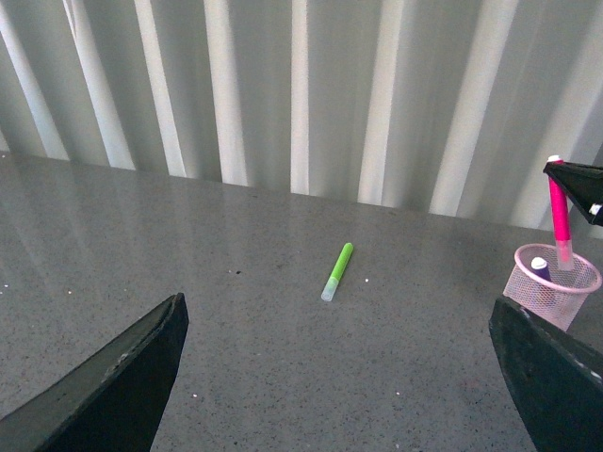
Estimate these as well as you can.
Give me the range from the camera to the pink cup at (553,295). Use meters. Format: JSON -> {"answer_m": 0.410}
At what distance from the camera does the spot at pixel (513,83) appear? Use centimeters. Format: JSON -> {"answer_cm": 58.8}
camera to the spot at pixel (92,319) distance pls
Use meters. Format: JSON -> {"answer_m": 0.466}
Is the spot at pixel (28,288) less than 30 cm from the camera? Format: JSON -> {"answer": false}
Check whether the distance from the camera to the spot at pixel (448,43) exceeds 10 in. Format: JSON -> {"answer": true}
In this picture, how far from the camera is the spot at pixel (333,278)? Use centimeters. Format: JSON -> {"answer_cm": 53.6}
